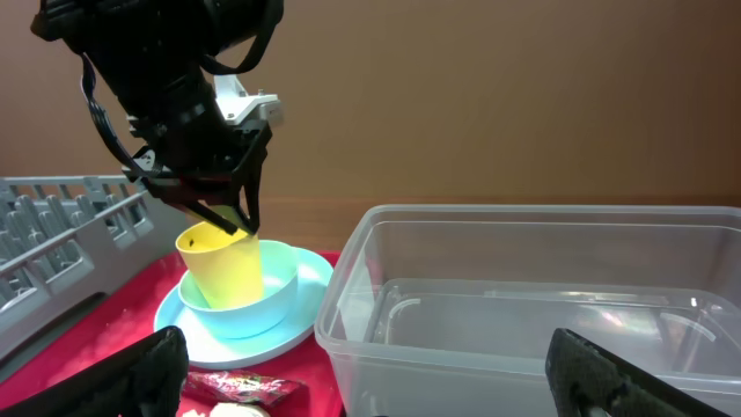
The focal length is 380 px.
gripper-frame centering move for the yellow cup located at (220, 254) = 0.133 metres to the left, 0.106 metres down
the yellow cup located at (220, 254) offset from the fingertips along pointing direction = 0.215 metres
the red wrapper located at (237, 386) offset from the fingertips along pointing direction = 0.133 metres
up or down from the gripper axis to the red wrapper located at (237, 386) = down
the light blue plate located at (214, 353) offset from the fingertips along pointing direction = 0.173 metres
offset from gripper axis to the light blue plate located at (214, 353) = 0.135 metres to the left, 0.183 metres down
